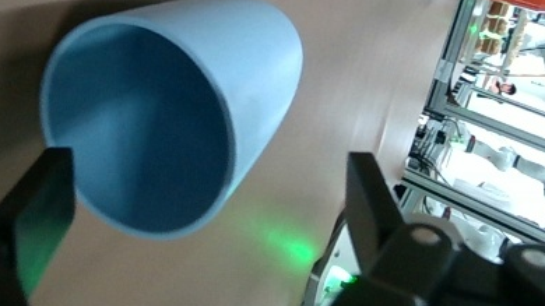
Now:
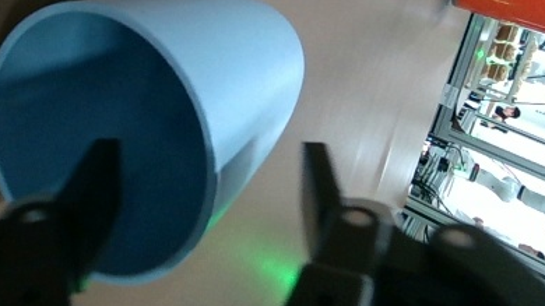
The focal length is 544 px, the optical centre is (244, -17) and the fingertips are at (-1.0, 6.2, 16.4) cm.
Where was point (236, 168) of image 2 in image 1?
[250, 146]
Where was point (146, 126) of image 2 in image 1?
[169, 113]
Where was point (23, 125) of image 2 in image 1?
[70, 117]
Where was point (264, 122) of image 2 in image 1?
[272, 107]
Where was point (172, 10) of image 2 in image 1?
[193, 17]
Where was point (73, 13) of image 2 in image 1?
[111, 25]
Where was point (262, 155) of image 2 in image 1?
[269, 135]
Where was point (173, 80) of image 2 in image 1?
[200, 79]
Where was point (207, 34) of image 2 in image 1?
[224, 36]
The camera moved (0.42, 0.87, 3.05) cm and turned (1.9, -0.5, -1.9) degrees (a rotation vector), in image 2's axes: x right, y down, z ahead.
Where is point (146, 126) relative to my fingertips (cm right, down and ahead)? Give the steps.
Same point in image 1: (169, 113)
Lens distortion: small
Corrected for the turn = (169, 113) rotated by (-1.9, 0.5, 1.9) degrees = (169, 130)
Parallax in x = 169 - 146 = 23 px
Pixels from centre = 169 - 244 = -75 px
Depth = (focal length * move right - pixels from centre * move ahead) / parallax = (544 * 0.42 - (-75) * 3.05) / 23 = (228.48 - (-228.75)) / 23 = 457.23 / 23 = 19.9 cm
Right of the camera = (x - centre x) * depth / focal length = (146 - 244) * 19.9 / 544 = -3.6 cm
Down from the camera = (y - centre y) * depth / focal length = (126 - (-17)) * 19.9 / 544 = 5.2 cm
Offset = (right, down, depth) - fingertips = (-3.6, 5.2, 19.9) - (-1.0, 6.2, 16.4) = (-2.6, -1.0, 3.5) cm
Would the fingertips close on that exact spot? no
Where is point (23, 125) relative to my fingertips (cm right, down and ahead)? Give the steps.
Same point in image 1: (70, 117)
Lens distortion: small
Corrected for the turn = (70, 117) rotated by (-1.9, 0.5, 1.9) degrees = (69, 130)
Parallax in x = 69 - 23 = 46 px
Pixels from centre = 69 - 244 = -175 px
Depth = (focal length * move right - pixels from centre * move ahead) / parallax = (544 * 0.42 - (-175) * 3.05) / 46 = (228.48 - (-533.75)) / 46 = 762.23 / 46 = 16.6 cm
Right of the camera = (x - centre x) * depth / focal length = (23 - 244) * 16.6 / 544 = -6.7 cm
Down from the camera = (y - centre y) * depth / focal length = (125 - (-17)) * 16.6 / 544 = 4.3 cm
Offset = (right, down, depth) - fingertips = (-6.7, 4.3, 16.6) - (-1.0, 6.2, 16.4) = (-5.7, -1.9, 0.2) cm
Would the fingertips close on that exact spot? no
